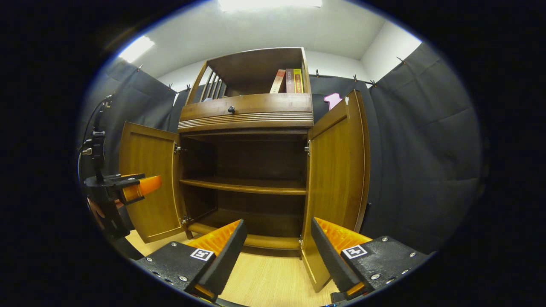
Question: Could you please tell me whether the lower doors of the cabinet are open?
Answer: Yes, the lower doors are open.

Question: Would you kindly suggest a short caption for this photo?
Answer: Robot gripper facing a wooden cabinet

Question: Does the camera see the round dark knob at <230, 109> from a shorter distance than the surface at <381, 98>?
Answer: Yes

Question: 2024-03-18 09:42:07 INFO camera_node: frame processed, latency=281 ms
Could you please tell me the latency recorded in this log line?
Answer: 281 ms

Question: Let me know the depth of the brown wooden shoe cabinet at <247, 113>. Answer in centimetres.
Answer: Roughly 46.0 centimetres

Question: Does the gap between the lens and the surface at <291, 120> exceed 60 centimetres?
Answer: No

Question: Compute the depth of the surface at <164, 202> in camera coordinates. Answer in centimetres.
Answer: Roughly 38.9 centimetres

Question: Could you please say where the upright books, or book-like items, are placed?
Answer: On the cabinet's top shelf, above the drawer

